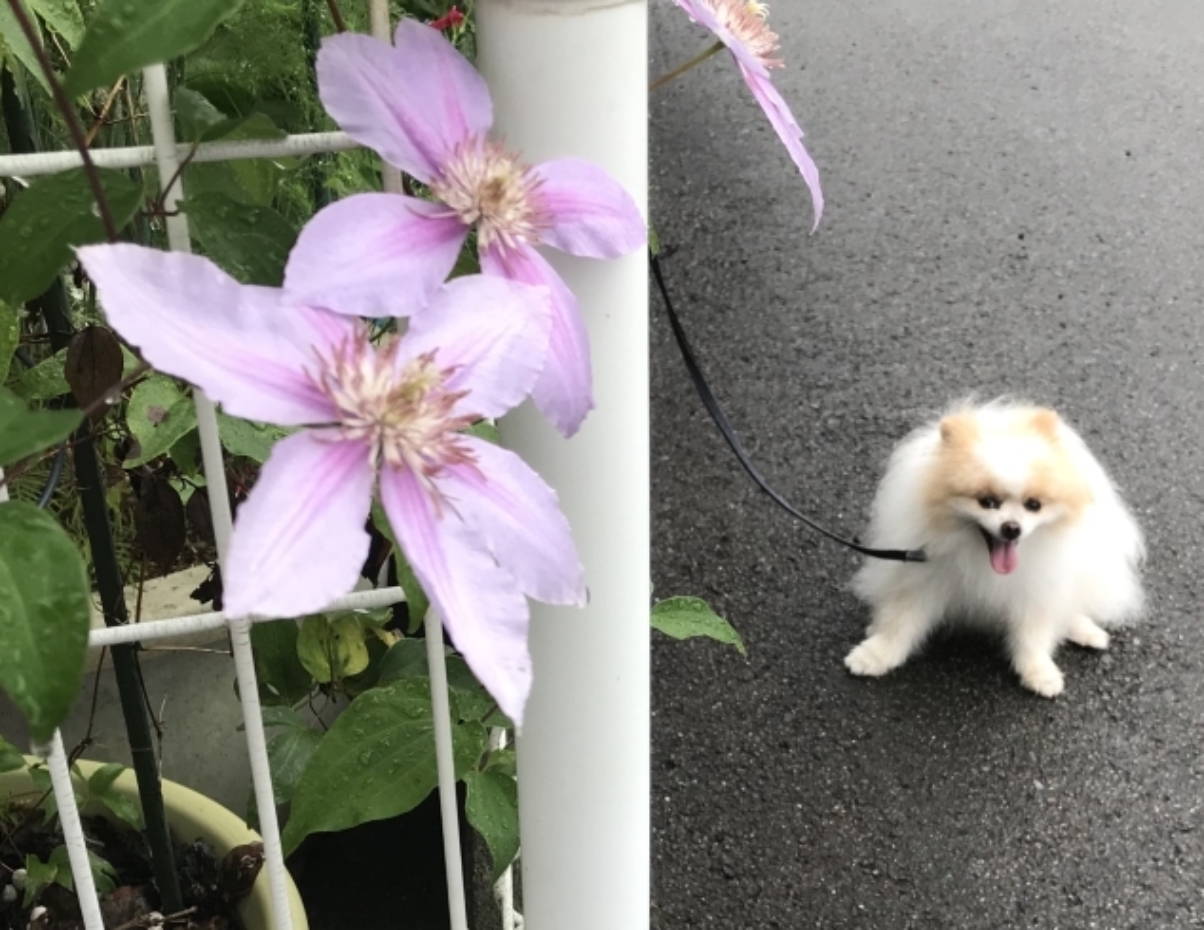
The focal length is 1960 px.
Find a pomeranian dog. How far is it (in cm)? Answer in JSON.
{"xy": [997, 541], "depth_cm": 143.9}
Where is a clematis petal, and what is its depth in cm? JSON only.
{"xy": [215, 331], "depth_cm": 49.8}
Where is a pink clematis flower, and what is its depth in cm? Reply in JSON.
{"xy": [367, 443], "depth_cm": 50.5}
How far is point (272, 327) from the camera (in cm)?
50.6
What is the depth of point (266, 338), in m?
0.504
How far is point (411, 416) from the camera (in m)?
0.507
